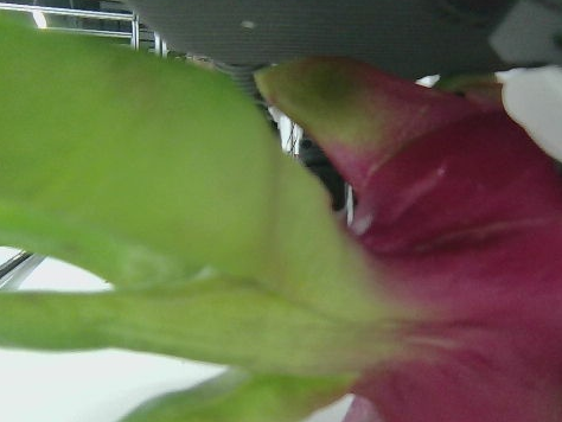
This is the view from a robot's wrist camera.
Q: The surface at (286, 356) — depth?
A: roughly 0.114 meters
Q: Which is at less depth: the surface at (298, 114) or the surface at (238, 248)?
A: the surface at (238, 248)
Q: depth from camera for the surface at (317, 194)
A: roughly 0.116 meters
